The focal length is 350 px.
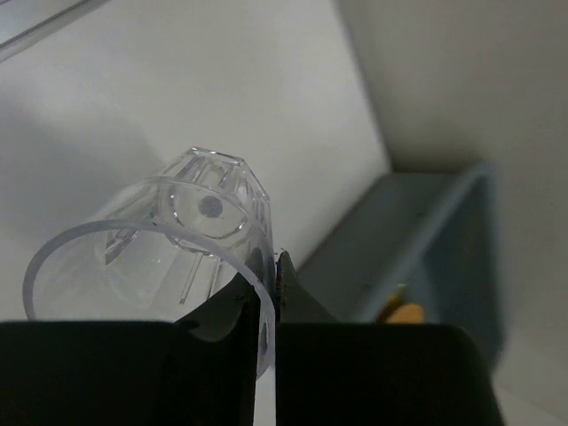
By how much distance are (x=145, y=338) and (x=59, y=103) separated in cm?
29.2

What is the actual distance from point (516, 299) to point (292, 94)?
560mm

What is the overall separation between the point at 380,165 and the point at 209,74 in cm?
29.3

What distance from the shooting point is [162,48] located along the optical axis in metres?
0.295

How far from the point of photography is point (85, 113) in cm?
27.2

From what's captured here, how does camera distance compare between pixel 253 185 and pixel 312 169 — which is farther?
pixel 312 169

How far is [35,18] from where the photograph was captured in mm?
243

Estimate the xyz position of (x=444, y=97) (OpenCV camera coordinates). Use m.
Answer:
(0.205, -0.153, 0.443)

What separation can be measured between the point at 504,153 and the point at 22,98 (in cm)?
50.5

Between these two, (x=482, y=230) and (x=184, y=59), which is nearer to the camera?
(x=184, y=59)

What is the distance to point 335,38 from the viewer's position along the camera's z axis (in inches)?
16.14

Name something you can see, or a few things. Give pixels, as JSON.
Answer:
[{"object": "bin", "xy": [435, 240]}]

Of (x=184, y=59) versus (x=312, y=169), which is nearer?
(x=184, y=59)

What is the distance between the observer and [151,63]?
29.3cm

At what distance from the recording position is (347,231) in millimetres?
480

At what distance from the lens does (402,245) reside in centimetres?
38.4

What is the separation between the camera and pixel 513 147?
1.397 feet

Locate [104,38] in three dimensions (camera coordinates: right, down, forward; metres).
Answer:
(-0.140, -0.138, 0.268)
